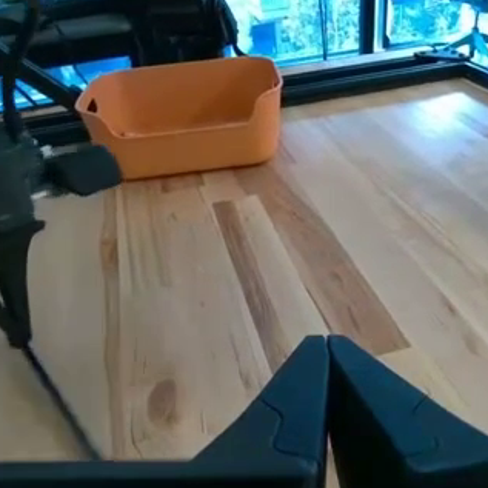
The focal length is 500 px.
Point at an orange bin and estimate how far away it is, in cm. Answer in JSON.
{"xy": [183, 117], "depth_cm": 61.1}
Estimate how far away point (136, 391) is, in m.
0.296
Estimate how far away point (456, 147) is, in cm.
53.8
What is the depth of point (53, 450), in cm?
26.7
